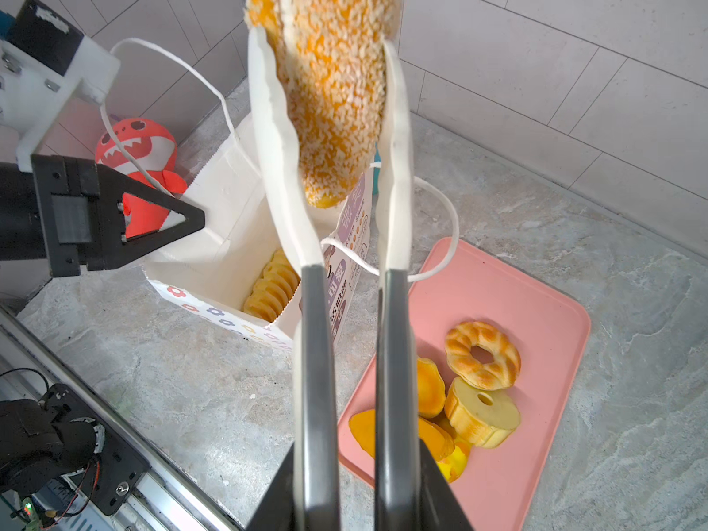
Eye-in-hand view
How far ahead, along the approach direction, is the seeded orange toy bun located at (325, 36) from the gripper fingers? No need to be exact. About 6 centimeters.
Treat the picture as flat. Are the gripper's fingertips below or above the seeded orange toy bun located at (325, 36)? In the picture, the gripper's fingertips are below the seeded orange toy bun located at (325, 36).
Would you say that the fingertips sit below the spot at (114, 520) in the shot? No.
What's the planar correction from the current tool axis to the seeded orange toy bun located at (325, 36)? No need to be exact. 1 centimeter left, then 11 centimeters up.
